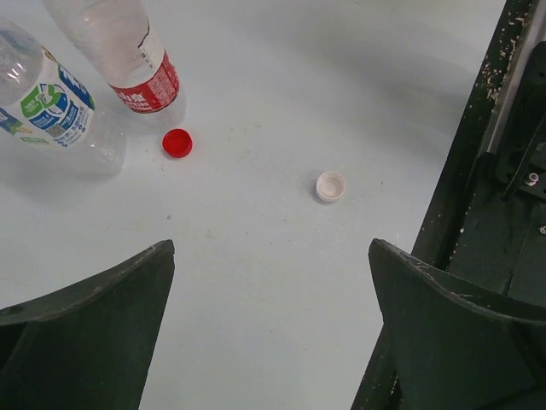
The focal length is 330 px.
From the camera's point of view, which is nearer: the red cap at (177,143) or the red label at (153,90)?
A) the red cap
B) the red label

B

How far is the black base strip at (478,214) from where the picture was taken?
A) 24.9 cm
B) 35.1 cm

B

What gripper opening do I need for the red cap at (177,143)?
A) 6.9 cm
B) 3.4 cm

B

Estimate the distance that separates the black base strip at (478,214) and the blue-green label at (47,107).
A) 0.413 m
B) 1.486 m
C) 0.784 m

A

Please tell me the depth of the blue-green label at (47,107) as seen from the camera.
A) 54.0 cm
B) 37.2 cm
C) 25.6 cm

C

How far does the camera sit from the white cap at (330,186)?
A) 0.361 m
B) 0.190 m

A

